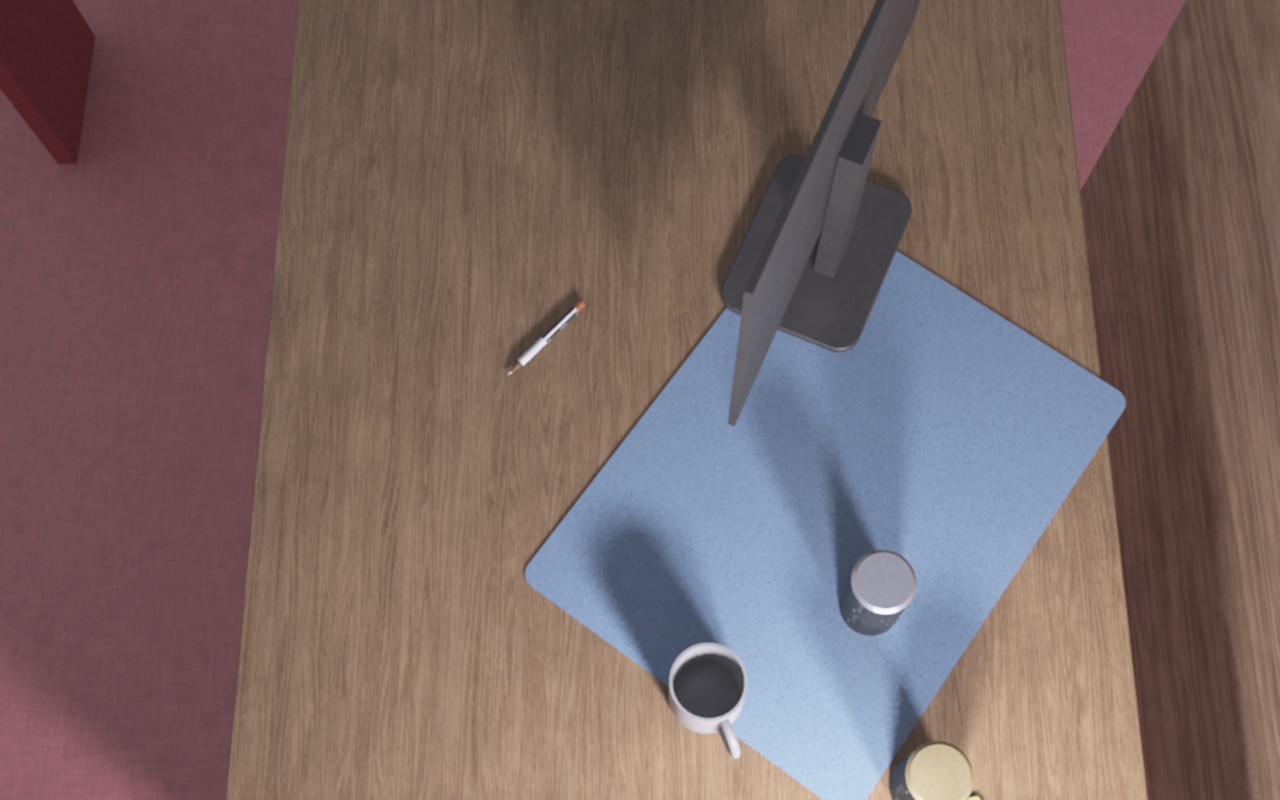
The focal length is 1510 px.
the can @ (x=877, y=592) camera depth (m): 1.52
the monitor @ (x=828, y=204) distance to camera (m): 1.61
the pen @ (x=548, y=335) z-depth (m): 1.74
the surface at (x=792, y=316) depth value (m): 1.74
